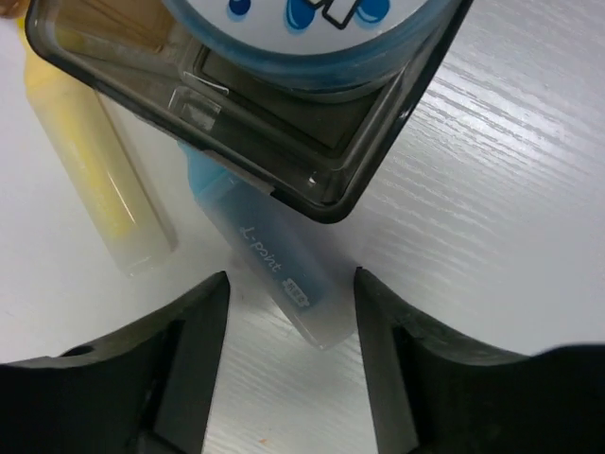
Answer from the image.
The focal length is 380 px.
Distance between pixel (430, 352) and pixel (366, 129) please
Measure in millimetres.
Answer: 86 millimetres
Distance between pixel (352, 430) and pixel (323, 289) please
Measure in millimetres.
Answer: 75 millimetres
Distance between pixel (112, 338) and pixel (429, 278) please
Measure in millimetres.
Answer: 113 millimetres
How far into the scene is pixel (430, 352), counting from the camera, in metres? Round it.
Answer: 0.07 metres
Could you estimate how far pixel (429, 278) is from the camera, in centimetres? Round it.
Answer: 15 centimetres
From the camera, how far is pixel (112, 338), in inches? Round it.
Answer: 3 inches
